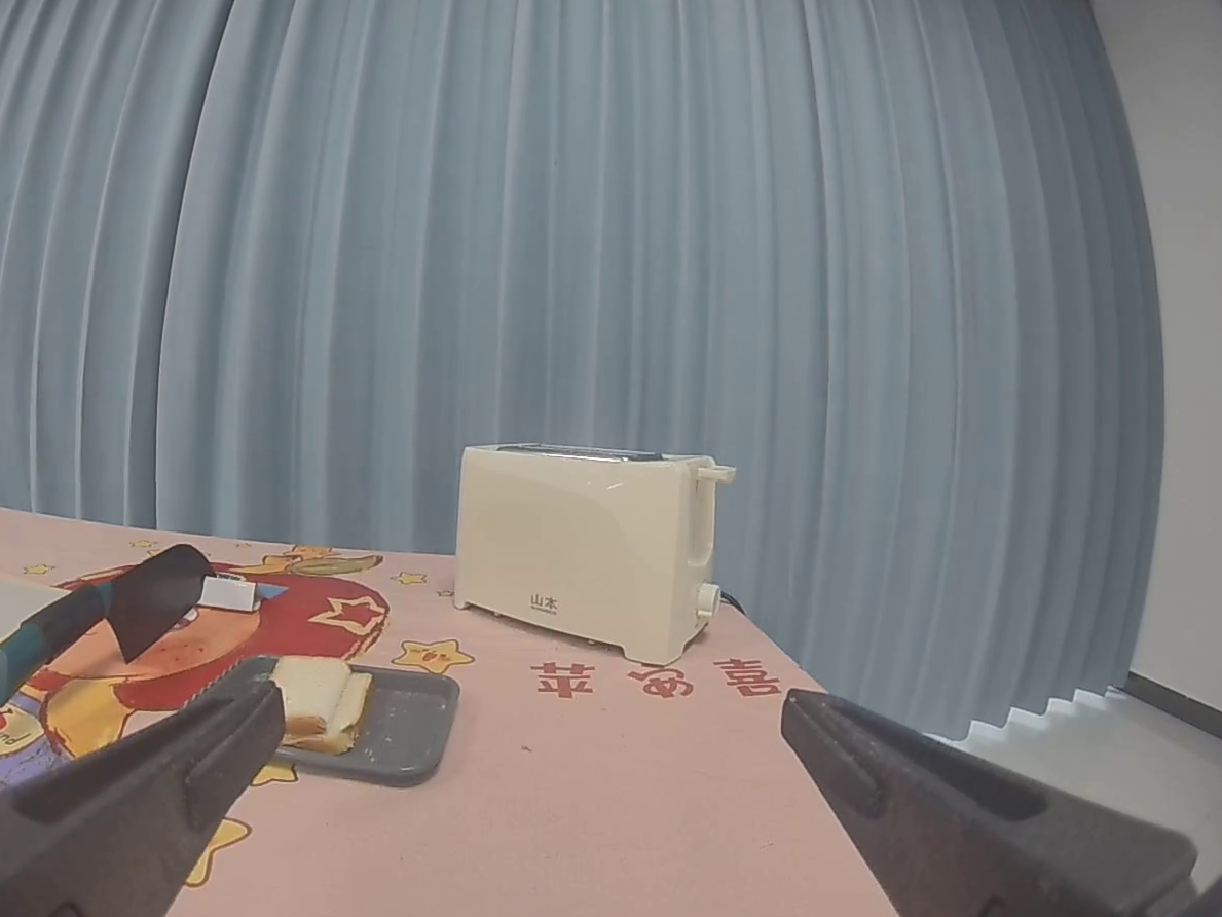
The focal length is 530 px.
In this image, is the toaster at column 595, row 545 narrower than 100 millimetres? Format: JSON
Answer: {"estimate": false}
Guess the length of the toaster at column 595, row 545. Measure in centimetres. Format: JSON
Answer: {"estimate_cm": 23.1}
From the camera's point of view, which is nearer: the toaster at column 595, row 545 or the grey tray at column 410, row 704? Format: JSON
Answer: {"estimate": "grey tray"}
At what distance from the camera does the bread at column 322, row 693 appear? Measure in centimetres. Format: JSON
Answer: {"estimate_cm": 28.2}
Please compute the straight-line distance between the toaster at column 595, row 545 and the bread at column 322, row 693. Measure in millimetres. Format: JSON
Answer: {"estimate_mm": 229}
